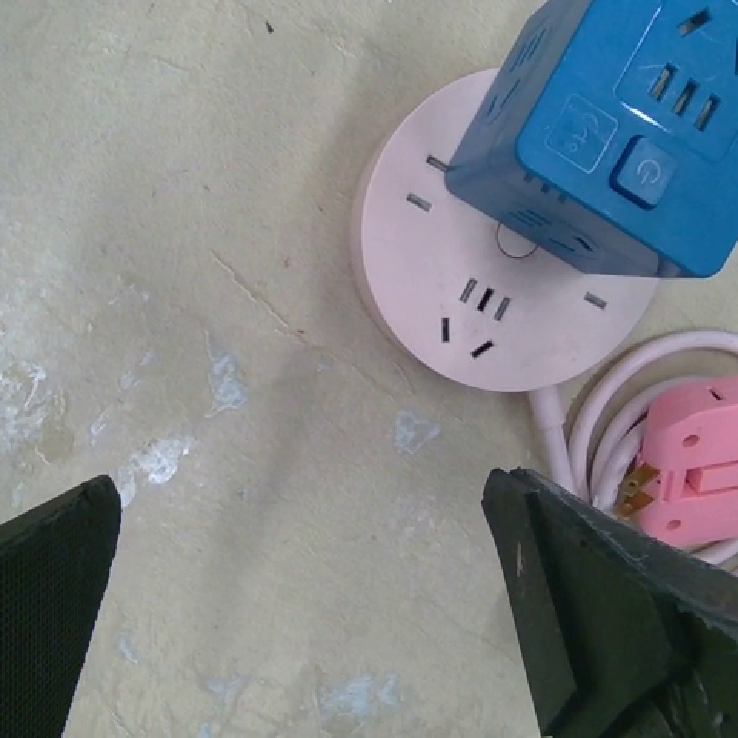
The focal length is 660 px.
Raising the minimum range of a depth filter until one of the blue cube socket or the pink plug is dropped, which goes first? The blue cube socket
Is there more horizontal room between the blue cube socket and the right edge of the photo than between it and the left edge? No
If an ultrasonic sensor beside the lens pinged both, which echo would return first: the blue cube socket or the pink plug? The blue cube socket
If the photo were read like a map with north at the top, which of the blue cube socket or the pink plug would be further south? The pink plug
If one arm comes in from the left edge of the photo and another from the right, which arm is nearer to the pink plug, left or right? Right
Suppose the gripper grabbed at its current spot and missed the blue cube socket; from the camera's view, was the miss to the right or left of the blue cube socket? Left
